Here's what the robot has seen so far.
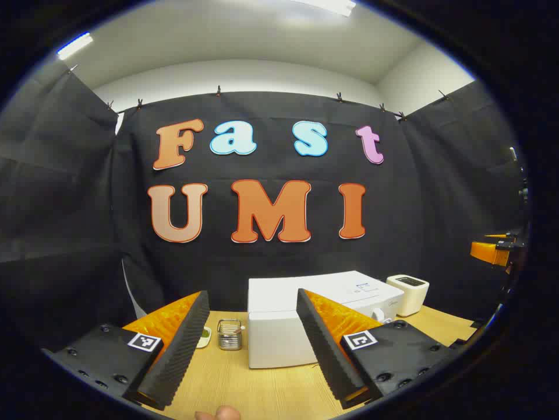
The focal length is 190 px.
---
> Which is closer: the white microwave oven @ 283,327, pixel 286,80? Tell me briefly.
The white microwave oven @ 283,327, I think.
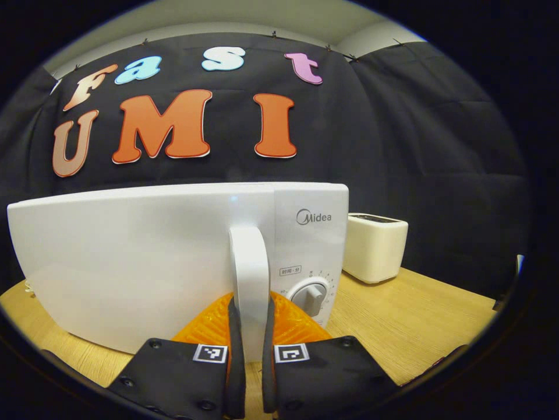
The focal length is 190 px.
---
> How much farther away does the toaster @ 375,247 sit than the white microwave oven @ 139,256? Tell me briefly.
Approximately 26.0 centimeters.
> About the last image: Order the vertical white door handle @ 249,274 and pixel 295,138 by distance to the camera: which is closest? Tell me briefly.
That's the vertical white door handle @ 249,274.
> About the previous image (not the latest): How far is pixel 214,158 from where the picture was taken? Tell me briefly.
The camera is 84.6 centimeters from pixel 214,158.
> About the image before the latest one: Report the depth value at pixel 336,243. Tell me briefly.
That's 90.3 centimeters.
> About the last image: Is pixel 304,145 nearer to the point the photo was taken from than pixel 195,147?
no
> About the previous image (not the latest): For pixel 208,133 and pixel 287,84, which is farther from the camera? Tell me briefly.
Pixel 287,84 is the more distant one.
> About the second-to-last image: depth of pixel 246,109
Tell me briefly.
Pixel 246,109 sits about 91.8 centimeters away.
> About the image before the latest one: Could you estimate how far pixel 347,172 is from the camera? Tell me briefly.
It's 95.1 centimeters away.
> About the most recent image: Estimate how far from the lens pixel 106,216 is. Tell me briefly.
Roughly 8.9 centimeters.
